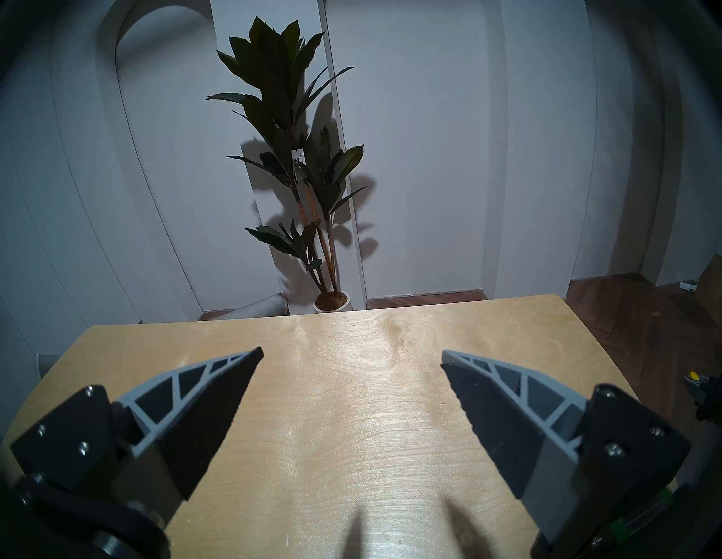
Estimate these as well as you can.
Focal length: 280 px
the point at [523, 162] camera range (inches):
49
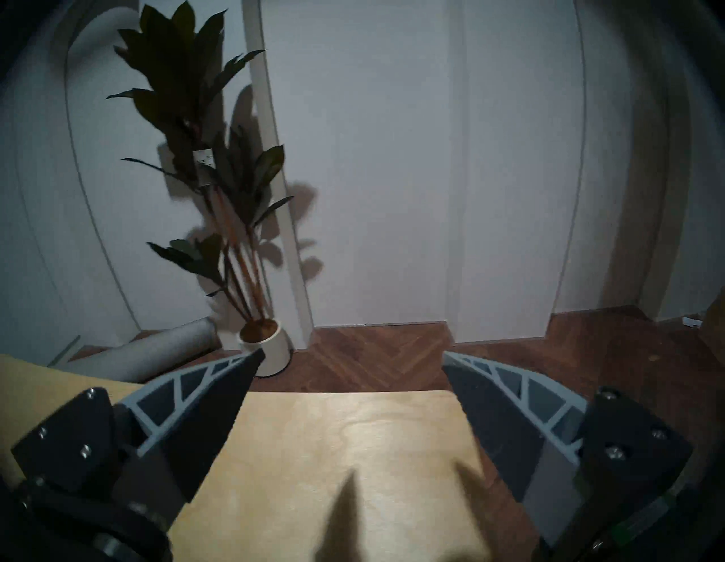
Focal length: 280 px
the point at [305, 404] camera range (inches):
11
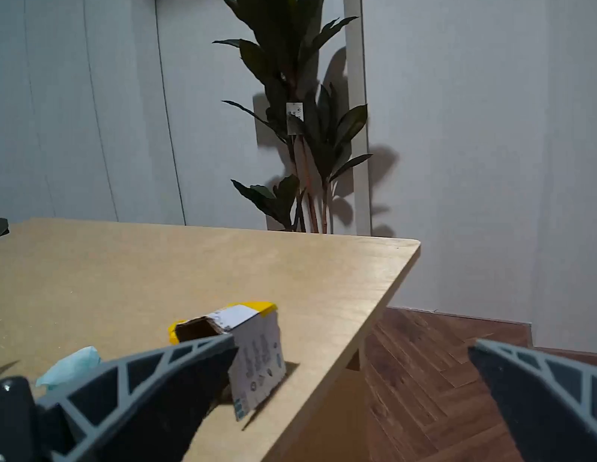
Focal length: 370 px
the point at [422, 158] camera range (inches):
63
